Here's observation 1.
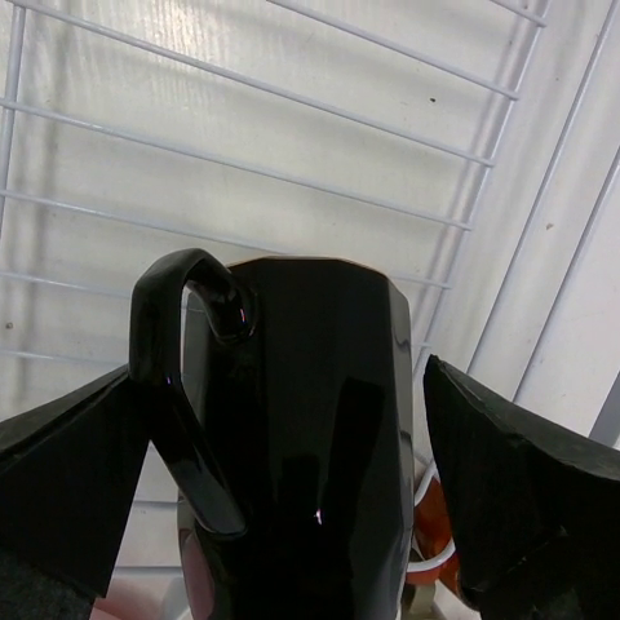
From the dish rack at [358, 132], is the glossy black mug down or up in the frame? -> down
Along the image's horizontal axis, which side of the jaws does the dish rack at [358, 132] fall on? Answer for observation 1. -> right
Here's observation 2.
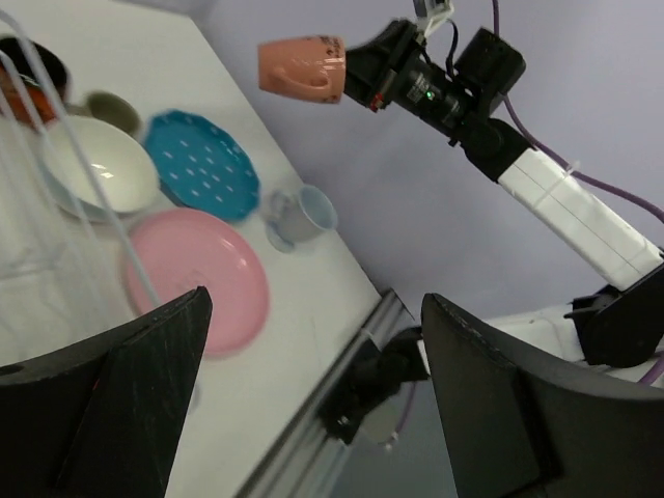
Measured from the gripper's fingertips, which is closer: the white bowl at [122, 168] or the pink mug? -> pink mug
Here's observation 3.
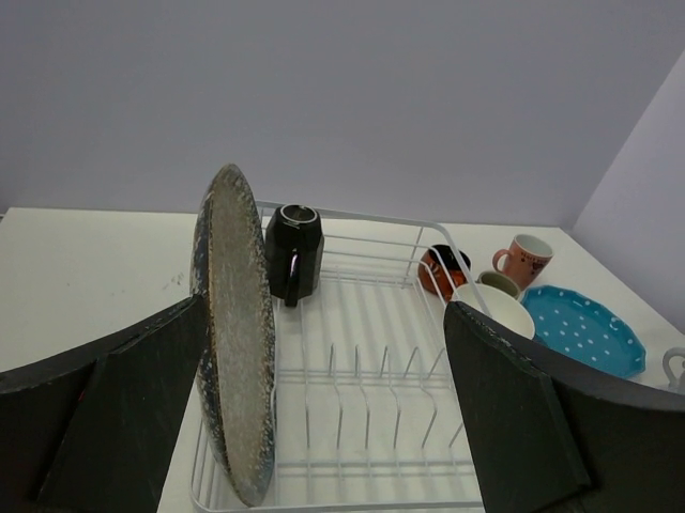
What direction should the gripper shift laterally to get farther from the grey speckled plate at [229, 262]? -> right
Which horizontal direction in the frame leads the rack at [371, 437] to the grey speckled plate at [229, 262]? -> left
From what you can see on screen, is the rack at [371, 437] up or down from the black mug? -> down
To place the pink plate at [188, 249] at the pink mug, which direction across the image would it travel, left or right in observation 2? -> right
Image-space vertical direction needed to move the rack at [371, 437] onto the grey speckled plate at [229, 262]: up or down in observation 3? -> up
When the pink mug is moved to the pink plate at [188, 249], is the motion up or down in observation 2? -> down
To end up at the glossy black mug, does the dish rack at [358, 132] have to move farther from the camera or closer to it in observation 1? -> closer
